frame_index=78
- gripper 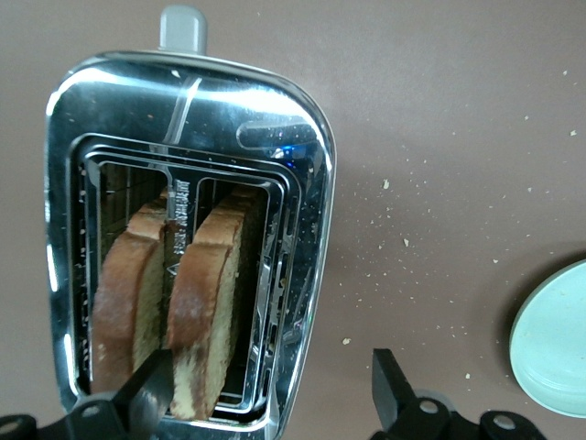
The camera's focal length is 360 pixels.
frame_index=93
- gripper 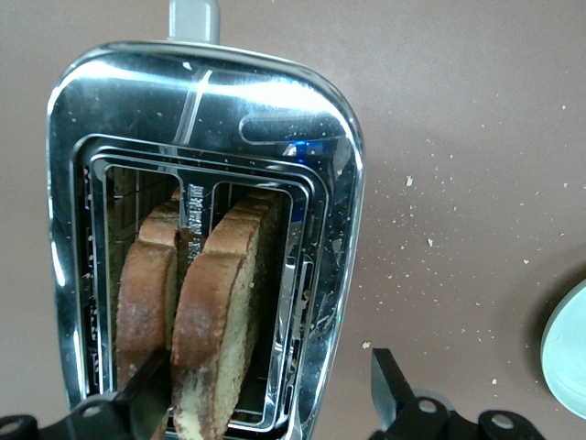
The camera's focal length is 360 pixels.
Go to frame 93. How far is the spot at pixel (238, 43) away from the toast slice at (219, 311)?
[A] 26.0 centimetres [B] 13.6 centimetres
A
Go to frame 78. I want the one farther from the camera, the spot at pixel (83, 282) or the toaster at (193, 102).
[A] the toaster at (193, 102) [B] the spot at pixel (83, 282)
B
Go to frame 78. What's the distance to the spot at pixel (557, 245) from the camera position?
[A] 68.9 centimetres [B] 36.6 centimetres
B
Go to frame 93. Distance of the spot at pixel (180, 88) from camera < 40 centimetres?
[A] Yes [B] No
A
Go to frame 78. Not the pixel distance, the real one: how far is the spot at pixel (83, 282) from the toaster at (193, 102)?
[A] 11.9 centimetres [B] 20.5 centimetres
A
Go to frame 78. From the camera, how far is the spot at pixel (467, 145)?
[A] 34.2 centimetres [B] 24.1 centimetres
A
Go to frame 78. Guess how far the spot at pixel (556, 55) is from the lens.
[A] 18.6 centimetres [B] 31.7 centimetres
B
